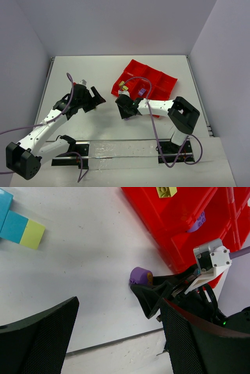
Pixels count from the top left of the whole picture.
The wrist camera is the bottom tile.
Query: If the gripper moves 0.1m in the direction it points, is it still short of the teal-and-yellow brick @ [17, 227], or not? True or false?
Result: False.
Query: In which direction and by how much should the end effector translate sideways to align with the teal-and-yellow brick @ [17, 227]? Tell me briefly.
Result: Maybe 0.116m left.
